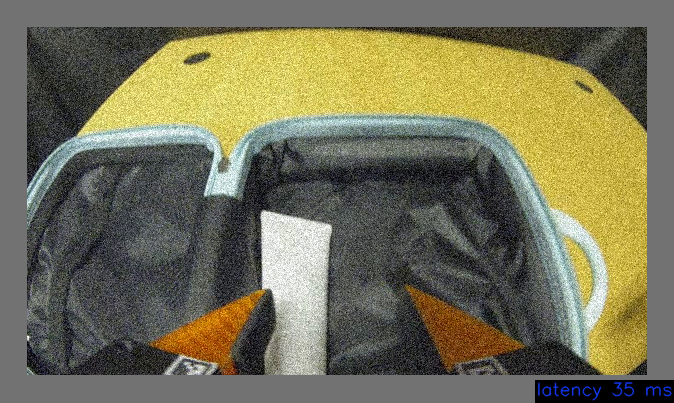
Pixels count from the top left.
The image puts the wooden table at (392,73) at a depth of 16 in.
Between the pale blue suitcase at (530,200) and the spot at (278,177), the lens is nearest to the pale blue suitcase at (530,200).
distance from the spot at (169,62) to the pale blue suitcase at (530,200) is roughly 25 in
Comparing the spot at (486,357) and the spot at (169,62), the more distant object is the spot at (169,62).
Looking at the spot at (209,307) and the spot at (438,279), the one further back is the spot at (438,279).
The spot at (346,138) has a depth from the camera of 9 in.
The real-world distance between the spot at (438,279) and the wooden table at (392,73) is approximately 14 in.
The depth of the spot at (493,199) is 9 in.
